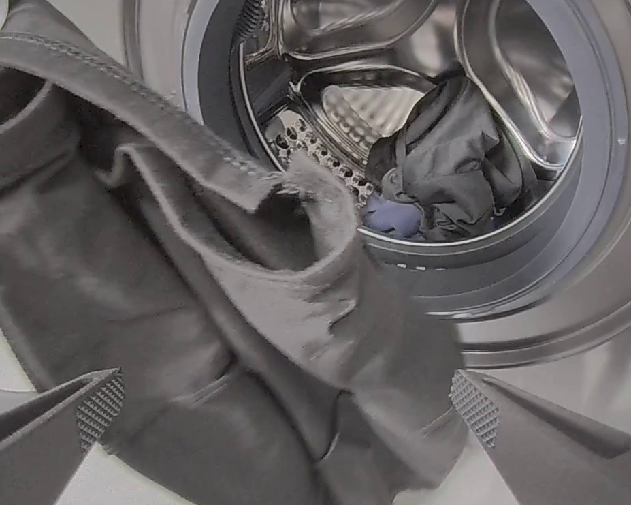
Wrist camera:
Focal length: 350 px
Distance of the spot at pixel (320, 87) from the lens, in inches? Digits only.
21.3
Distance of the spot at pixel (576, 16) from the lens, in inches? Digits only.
4.6
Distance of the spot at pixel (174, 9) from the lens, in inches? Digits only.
8.6
